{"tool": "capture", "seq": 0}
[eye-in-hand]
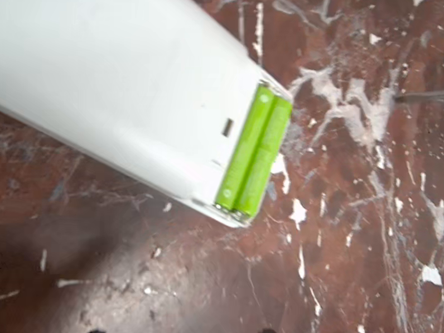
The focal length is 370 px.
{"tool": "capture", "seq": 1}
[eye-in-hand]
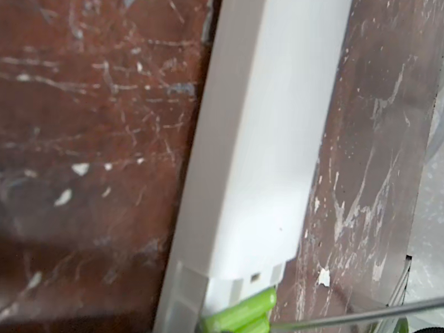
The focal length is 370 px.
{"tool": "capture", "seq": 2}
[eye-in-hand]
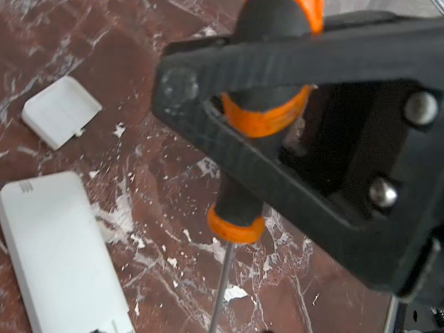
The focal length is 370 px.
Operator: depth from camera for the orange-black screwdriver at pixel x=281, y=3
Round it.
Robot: 9 cm.
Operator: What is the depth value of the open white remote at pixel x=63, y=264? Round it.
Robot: 22 cm.
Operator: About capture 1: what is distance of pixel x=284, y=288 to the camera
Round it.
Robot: 18 cm.
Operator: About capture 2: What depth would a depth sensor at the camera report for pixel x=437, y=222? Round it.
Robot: 10 cm.
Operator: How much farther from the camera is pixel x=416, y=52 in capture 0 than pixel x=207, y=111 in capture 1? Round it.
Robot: 13 cm.
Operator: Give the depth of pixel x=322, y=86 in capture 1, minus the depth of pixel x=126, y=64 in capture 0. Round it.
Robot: 3 cm.
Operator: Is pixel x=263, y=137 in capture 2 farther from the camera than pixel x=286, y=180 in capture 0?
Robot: No.
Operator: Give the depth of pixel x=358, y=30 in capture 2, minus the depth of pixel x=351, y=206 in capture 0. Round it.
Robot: -10 cm.
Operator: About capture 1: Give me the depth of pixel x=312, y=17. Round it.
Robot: 11 cm.
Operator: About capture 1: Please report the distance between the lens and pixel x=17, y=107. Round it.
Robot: 6 cm.
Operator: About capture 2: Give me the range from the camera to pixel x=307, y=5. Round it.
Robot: 10 cm.
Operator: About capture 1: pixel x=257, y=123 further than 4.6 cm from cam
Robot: Yes.
